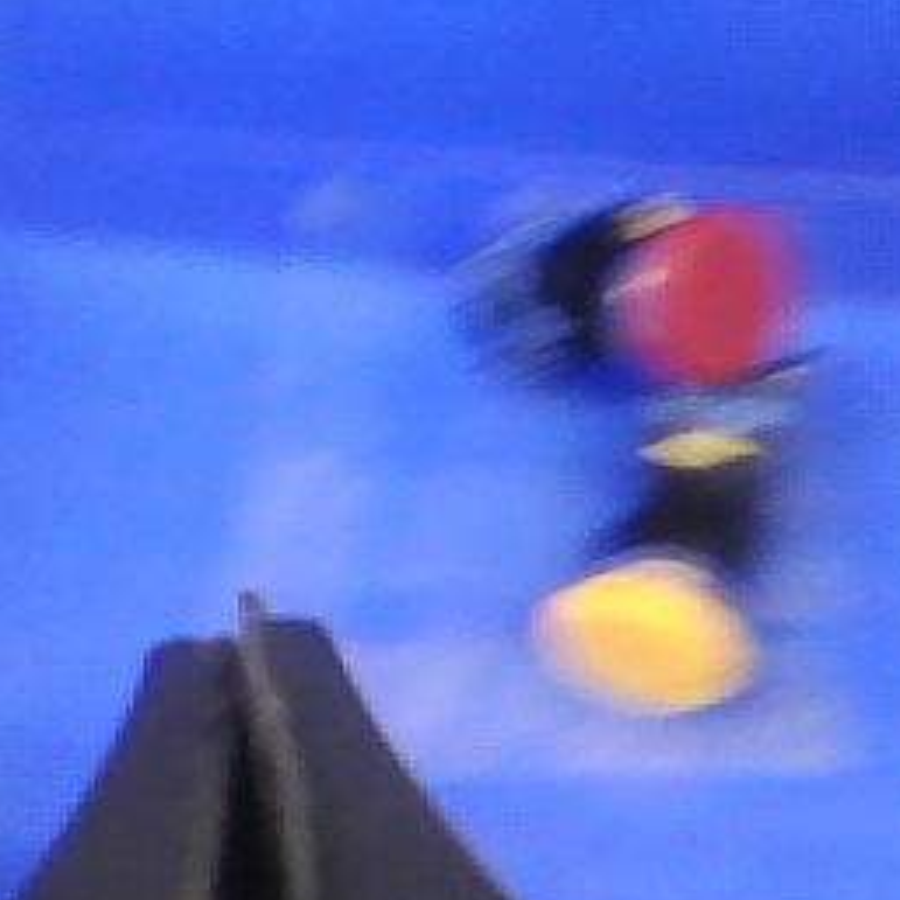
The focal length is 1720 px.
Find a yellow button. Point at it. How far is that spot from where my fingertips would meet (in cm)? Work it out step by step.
Where the fingertips would meet: pixel (254, 762), depth ≈ 11.7 cm
Yellow button: pixel (646, 635), depth ≈ 34.9 cm
Forward = object depth - fingertip depth = 34.9 - 11.7 = 23.2 cm
Right of the fingertips ≈ 8.5 cm
Down from the fingertips ≈ 3.8 cm
Total distance = sqrt(forward^2 + right^2 + down^2) = sqrt(23.2^2 + 8.5^2 + 3.8^2) = 25.0 cm
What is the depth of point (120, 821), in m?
0.088
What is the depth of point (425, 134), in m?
0.474
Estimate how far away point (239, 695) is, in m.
0.102
